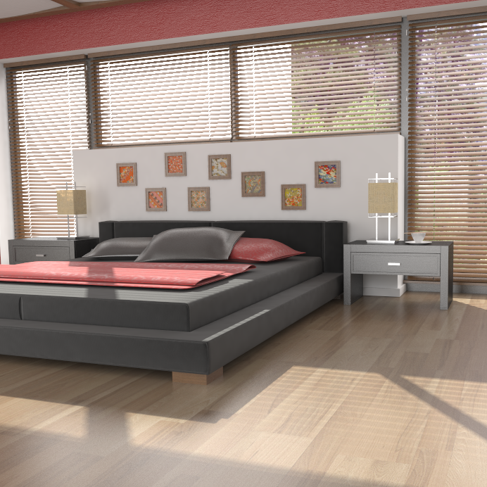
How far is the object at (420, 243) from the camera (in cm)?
427.0
